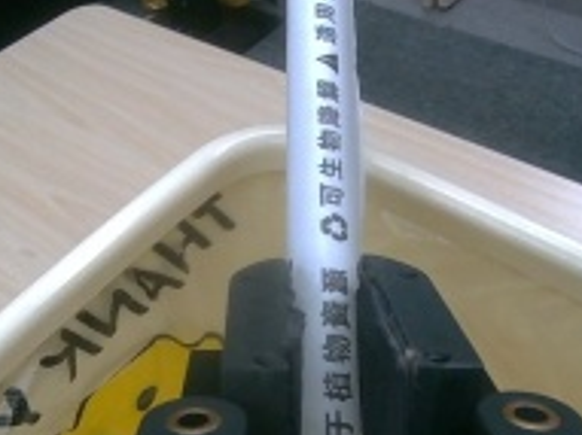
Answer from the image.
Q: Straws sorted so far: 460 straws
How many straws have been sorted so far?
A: 460 straws
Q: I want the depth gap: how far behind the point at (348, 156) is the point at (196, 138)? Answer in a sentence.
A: It's 29 centimeters deeper.
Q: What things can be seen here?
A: A dark gripper, a white printed tube, a cream tub with a bag in it, and a pale wooden table.
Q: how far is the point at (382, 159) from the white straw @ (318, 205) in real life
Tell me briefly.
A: Estimated: 6 centimeters.
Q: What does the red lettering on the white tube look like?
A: The lettering is black, not red.
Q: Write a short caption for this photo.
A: Gripper holding a printed straw
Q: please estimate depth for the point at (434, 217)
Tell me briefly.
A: Close to 16 centimeters.
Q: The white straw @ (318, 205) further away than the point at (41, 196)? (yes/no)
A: No
